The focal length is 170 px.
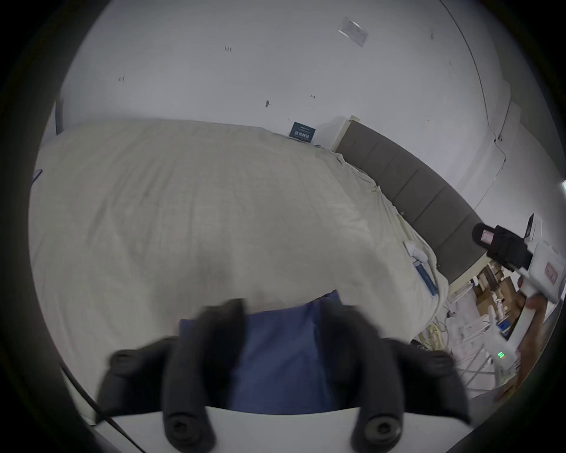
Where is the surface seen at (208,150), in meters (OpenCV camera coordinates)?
(-0.255, -0.258, 0.492)

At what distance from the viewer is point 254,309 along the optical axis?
22.8cm

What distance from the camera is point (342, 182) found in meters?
0.68

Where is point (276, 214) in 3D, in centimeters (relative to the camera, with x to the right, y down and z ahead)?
(-1.6, -2.9, 39.0)

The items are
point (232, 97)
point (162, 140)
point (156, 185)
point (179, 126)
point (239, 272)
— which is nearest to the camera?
point (239, 272)

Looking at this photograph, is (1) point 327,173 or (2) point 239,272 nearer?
(2) point 239,272

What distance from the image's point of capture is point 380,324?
277mm

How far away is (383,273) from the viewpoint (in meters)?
0.39

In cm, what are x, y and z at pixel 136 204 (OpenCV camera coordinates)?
(-29.7, -4.6, 25.0)

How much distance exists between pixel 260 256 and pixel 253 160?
0.38 meters

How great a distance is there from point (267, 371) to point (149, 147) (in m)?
0.65

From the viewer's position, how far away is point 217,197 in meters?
0.35

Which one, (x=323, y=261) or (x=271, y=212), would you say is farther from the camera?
(x=271, y=212)

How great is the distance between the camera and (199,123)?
704mm

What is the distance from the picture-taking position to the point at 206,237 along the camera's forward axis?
0.908ft

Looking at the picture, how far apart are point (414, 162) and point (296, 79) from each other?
0.84 meters

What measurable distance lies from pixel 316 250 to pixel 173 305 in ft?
0.95

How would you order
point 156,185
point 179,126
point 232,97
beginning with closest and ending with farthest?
point 156,185 < point 179,126 < point 232,97

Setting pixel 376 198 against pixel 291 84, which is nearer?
pixel 376 198

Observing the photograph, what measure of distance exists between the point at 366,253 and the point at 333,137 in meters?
1.09

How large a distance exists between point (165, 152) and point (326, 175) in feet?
2.03

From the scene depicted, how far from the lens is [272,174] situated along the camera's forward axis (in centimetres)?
51.6

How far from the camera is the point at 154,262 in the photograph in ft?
0.67
